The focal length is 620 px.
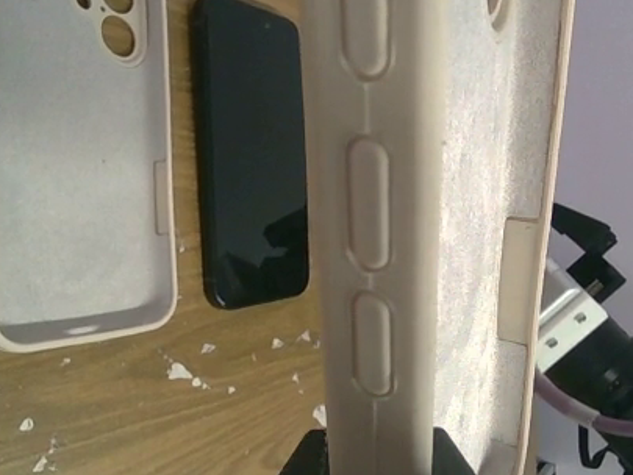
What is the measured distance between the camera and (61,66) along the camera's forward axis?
23.0 cm

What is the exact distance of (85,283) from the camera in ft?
0.770

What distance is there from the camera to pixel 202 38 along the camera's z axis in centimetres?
28.1

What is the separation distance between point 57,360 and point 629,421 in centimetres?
30.2

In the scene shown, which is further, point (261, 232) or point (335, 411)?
point (261, 232)

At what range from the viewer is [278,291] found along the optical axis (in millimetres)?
319

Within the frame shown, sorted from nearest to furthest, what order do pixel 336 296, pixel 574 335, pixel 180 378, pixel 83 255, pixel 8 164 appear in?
1. pixel 336 296
2. pixel 8 164
3. pixel 83 255
4. pixel 180 378
5. pixel 574 335

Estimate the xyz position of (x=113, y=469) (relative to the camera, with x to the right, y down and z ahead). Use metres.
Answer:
(-0.079, 0.091, 0.246)

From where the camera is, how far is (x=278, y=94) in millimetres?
321

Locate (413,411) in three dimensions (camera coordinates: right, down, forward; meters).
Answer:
(0.010, 0.018, 0.063)

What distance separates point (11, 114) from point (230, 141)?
0.324 feet

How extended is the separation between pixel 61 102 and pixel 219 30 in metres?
0.088

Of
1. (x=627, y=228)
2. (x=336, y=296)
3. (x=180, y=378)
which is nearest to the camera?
(x=336, y=296)

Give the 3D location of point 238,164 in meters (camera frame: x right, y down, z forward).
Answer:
(-0.036, -0.034, 0.295)

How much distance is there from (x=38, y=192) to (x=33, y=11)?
63 mm

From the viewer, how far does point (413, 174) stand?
0.052 metres

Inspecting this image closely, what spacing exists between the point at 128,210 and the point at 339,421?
7.93 inches

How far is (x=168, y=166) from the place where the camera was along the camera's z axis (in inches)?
10.33

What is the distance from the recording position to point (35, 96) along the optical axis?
22.2 cm

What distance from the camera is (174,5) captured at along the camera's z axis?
0.277 metres

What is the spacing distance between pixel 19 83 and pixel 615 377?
332mm

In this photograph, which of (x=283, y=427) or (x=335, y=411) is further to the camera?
(x=283, y=427)

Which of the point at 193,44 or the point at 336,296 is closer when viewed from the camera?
the point at 336,296
